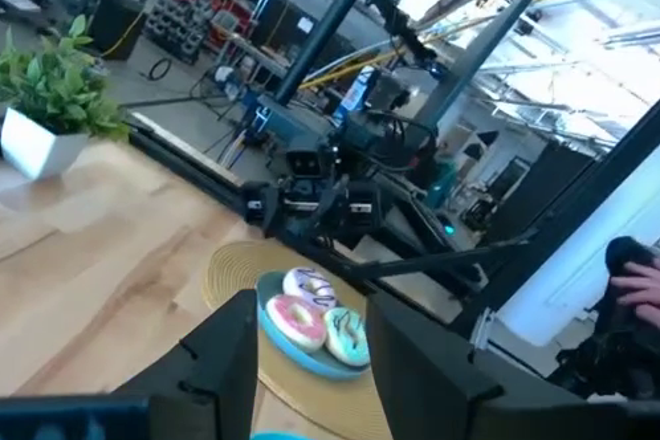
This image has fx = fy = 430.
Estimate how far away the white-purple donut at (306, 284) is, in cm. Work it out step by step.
Real size: about 7.1 cm
Edges: (285, 275), (334, 296)
Size in pixels = sqrt((334 - 285)^2 + (296 - 275)^2) = 53 px
Depth = focal length * real size / size in pixels = 430 * 7.1 / 53 = 57.6 cm
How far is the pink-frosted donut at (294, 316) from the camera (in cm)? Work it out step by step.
Real size: about 7.6 cm
Edges: (275, 295), (322, 342)
Size in pixels = sqrt((322 - 275)^2 + (342 - 295)^2) = 66 px
Depth = focal length * real size / size in pixels = 430 * 7.6 / 66 = 49.5 cm
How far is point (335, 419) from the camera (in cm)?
43.1
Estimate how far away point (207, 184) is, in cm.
68.4
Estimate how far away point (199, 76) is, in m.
4.274
